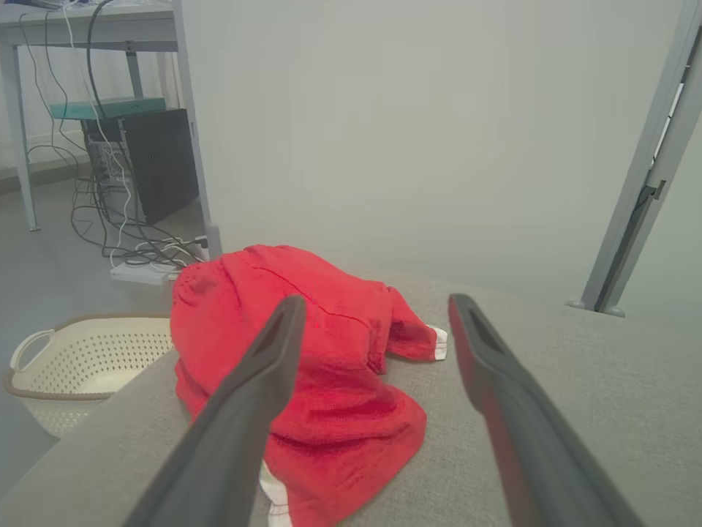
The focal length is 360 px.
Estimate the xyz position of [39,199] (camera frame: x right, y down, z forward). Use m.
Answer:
(-1.345, -0.277, 1.628)

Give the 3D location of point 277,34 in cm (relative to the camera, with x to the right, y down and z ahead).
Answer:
(-14.4, -45.3, 73.3)

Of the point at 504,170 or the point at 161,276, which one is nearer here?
the point at 504,170

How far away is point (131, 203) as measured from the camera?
4.571 feet

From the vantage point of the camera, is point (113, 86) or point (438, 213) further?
point (113, 86)

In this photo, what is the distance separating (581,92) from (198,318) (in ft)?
2.224

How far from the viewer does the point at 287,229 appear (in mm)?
913

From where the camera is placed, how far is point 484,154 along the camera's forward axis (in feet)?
2.214

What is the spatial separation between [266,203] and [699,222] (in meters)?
0.897

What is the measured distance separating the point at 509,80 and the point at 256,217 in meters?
0.639

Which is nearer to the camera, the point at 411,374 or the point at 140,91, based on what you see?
the point at 411,374

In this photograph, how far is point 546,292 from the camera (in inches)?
28.66

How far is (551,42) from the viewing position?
56.9 centimetres

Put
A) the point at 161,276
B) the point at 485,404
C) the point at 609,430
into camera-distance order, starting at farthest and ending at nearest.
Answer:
the point at 161,276 → the point at 609,430 → the point at 485,404

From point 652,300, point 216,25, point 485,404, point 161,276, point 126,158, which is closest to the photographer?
point 485,404

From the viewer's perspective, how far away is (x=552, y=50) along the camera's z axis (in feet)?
1.880

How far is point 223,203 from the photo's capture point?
0.952 meters

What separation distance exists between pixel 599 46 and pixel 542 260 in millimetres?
383

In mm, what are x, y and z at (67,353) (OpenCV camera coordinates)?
(-532, 171, 696)

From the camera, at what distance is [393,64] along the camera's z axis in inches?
26.58

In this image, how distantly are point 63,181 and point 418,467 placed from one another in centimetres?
224.7

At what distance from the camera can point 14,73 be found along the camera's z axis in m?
1.129

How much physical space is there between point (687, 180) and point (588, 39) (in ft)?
0.980
